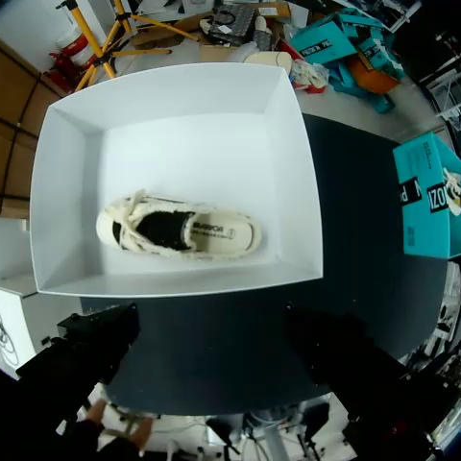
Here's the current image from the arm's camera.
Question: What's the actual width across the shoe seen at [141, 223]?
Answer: approx. 72 millimeters

